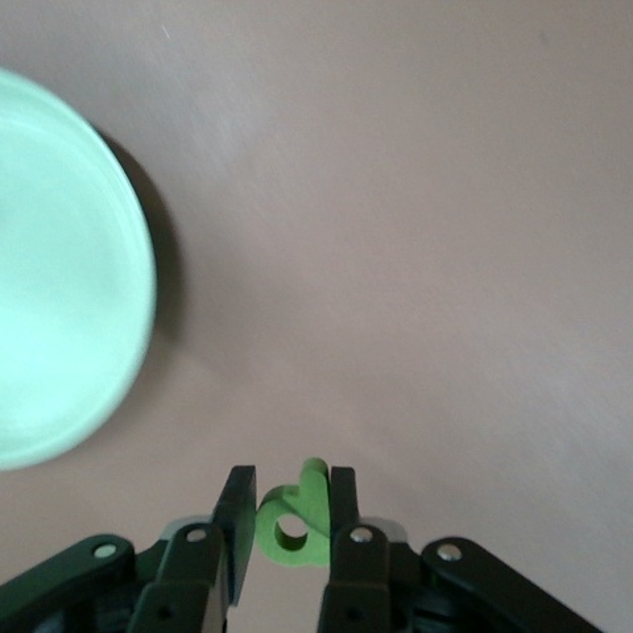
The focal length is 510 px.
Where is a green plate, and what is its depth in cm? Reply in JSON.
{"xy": [24, 313], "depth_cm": 27.7}
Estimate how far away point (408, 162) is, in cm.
25.8
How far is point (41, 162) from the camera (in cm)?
26.5
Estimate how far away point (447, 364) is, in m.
0.27
